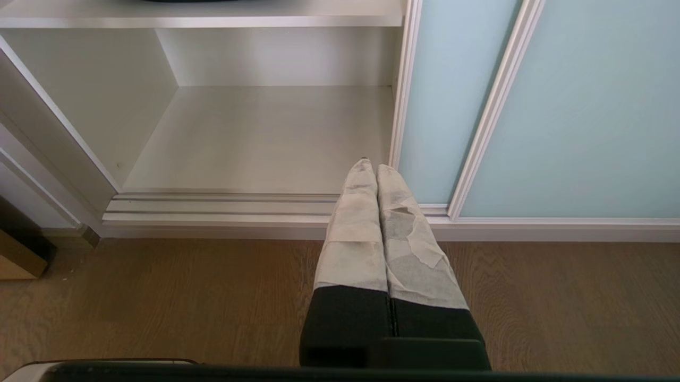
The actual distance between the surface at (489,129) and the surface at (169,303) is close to 83.8 cm.
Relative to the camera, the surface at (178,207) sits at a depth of 93.5 cm.
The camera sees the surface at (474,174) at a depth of 78.0 cm.
